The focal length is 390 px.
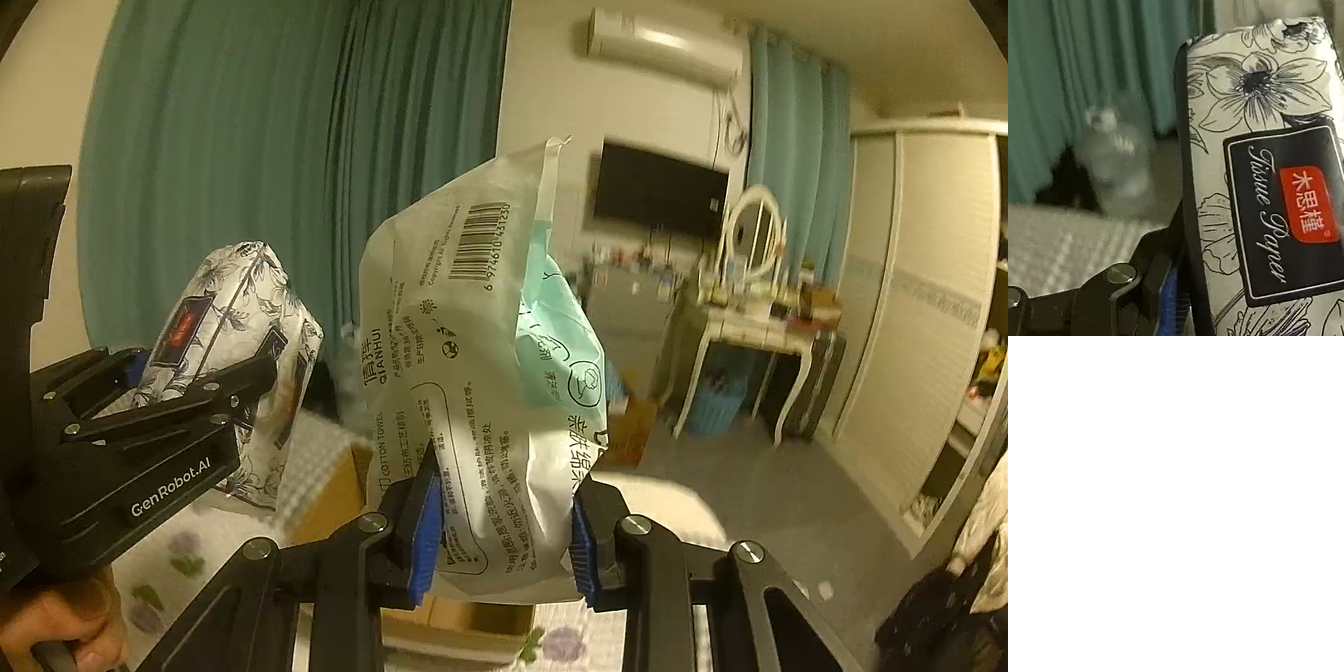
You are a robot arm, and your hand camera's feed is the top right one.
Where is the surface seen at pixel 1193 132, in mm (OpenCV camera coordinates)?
(4, -8, 92)

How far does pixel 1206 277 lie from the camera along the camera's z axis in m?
0.078

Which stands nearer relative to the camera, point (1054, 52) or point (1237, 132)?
point (1237, 132)

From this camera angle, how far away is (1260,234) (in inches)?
3.02

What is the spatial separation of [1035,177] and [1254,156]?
1.863 metres

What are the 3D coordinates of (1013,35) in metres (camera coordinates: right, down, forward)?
(-0.753, -0.540, 1.590)

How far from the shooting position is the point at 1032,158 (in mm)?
1788

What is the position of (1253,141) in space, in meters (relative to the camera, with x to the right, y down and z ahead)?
(0.017, -0.006, 0.086)

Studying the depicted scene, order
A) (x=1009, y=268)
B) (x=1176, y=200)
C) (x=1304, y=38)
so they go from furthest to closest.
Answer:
(x=1176, y=200)
(x=1009, y=268)
(x=1304, y=38)

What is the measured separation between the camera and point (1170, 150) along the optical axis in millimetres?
2061

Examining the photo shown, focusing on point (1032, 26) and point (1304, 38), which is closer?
point (1304, 38)

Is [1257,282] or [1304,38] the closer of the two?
[1257,282]

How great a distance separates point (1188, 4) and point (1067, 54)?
718 mm

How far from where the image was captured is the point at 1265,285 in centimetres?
7.2

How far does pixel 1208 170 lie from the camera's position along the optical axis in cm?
8.7

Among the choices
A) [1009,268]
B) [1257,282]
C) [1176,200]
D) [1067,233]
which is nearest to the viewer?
[1257,282]

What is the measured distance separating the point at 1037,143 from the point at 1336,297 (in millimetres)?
1910

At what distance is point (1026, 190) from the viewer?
1717 mm

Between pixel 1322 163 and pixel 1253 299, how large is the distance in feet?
0.105

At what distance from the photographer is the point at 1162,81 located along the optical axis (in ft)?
7.056

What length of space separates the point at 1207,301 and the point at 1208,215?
18 mm

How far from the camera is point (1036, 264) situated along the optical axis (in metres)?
0.464

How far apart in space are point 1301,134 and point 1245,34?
0.034 metres
